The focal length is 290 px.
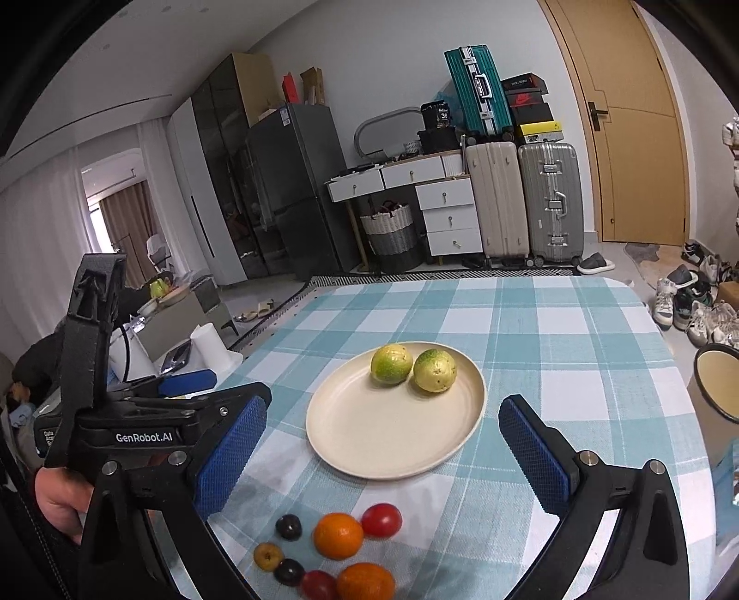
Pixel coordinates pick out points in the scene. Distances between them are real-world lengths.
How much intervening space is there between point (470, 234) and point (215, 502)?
69.09 inches

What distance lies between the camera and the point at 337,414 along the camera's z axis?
1.052ft

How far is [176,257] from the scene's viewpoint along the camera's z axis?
2.654 m

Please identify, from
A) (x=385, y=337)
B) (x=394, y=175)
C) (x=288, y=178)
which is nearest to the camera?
(x=385, y=337)

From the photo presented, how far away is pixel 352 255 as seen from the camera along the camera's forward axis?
2.171 metres

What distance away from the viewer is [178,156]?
2.242 metres

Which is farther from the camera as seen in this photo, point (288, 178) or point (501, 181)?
point (288, 178)

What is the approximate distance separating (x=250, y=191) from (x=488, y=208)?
6.672 ft

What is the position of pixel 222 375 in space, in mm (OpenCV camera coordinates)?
(-418, 144, 645)

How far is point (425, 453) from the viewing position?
247mm

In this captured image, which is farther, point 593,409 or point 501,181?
point 501,181

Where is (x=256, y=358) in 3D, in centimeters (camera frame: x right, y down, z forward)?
(-23.9, 7.2, 49.6)

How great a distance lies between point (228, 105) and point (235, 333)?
208.2 cm

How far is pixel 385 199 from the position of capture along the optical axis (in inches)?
82.66

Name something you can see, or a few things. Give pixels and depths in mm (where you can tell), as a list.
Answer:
- cream plate [393, 425]: 288 mm
- small yellow fruit [268, 555]

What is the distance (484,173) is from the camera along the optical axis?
1.359 metres

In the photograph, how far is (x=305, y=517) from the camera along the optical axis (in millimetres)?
211

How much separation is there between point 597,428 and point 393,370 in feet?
0.768
